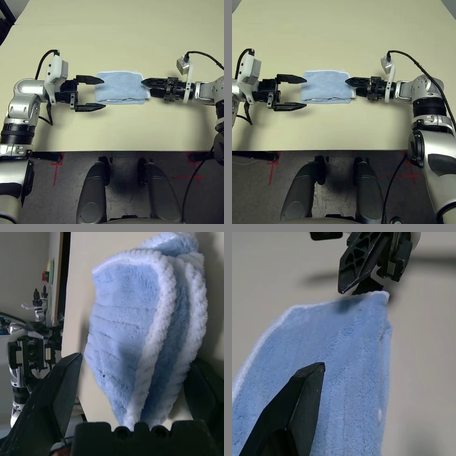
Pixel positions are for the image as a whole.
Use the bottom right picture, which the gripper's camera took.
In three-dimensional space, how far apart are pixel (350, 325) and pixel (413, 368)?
about 7.7 cm
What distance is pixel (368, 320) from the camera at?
about 24.2 cm
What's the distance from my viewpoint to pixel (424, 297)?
about 27.2 cm
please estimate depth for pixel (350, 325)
about 24.3 cm
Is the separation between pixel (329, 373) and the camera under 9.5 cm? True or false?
false
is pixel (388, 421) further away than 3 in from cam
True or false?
true
